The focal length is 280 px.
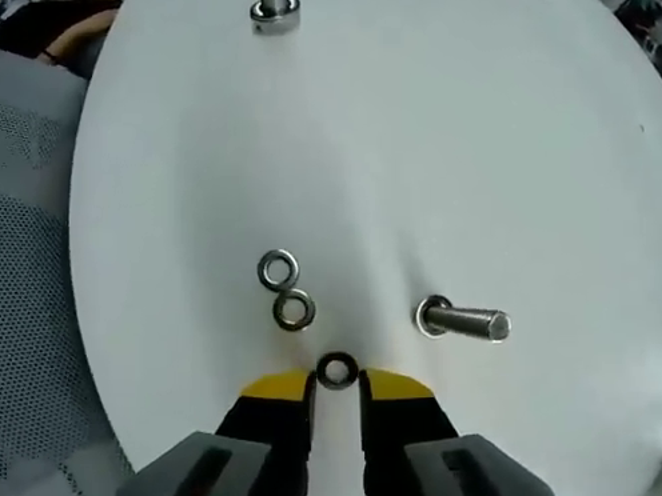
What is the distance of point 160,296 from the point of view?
0.127 meters

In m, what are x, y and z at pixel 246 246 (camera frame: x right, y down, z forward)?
(-0.041, -0.001, 0.132)

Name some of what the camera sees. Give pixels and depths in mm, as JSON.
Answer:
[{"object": "washer", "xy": [335, 370], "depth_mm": 123}]

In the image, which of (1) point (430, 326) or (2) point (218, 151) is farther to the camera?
(2) point (218, 151)

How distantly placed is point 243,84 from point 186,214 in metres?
0.088

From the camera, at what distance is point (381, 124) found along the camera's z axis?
0.471ft

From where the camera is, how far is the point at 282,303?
0.128 m

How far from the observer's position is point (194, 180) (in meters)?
0.138

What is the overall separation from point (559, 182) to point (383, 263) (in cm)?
14.1

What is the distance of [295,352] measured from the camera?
0.407 feet

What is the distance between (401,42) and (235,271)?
7.33 inches

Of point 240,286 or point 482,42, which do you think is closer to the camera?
point 240,286

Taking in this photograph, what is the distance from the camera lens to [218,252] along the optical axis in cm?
13.1

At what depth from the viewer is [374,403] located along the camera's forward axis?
0.082 m

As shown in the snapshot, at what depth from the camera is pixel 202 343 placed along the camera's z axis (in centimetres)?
12.4

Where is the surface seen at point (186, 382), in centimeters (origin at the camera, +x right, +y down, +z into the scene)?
(-7.4, 7.0, 12.0)

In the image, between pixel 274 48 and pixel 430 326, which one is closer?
pixel 430 326

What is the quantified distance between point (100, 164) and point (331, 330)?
0.610 feet
